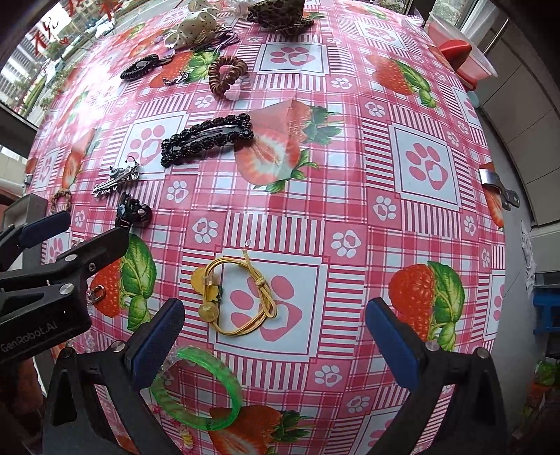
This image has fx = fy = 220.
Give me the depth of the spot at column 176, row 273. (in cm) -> About 14 cm.
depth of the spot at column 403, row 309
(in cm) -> About 13 cm.
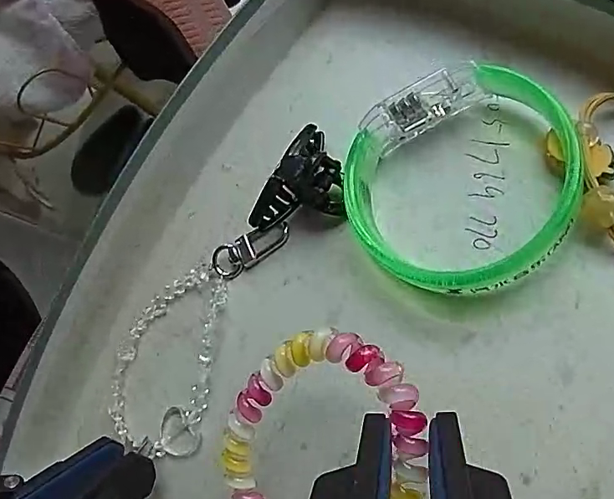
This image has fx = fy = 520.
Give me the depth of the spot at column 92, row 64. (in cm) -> About 47 cm.
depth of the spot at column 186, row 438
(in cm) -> About 18 cm.
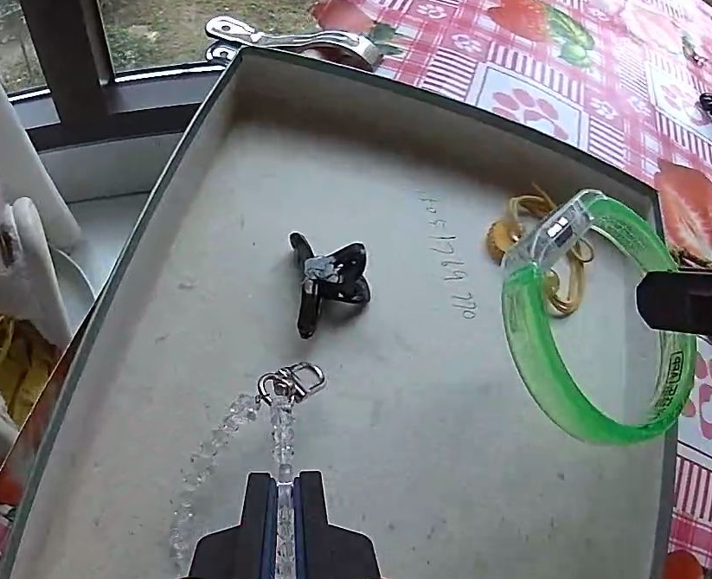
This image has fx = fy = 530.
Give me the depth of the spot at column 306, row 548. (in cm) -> About 9 cm.
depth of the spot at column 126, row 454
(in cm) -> About 16 cm.
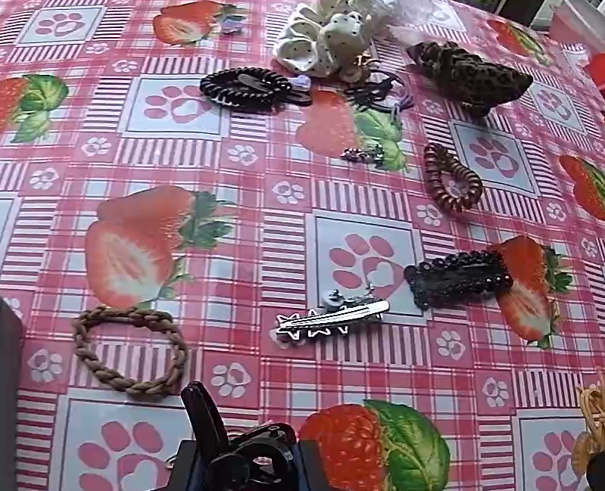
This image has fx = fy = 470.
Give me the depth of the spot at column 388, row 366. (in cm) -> About 25 cm.
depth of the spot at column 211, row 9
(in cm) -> About 41 cm.
